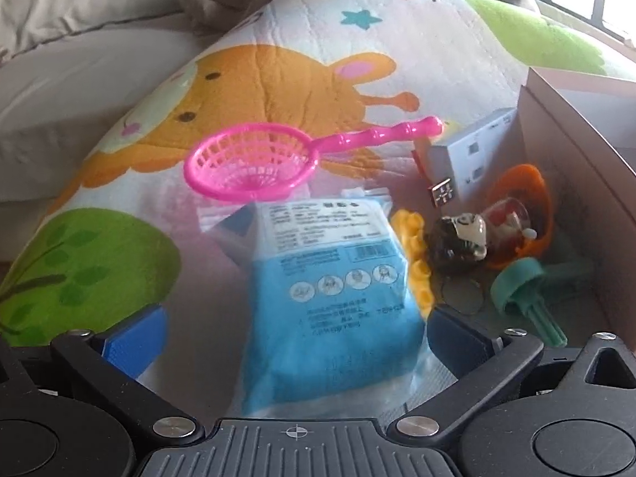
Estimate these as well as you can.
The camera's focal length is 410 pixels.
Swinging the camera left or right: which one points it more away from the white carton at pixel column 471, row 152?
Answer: Left
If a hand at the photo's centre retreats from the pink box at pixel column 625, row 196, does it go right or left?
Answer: Left
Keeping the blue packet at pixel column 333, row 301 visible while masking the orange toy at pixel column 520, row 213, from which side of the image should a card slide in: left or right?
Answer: Right
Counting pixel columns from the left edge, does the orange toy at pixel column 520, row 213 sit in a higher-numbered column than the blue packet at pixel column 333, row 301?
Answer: Yes
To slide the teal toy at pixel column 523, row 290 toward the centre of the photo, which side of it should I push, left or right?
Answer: Right
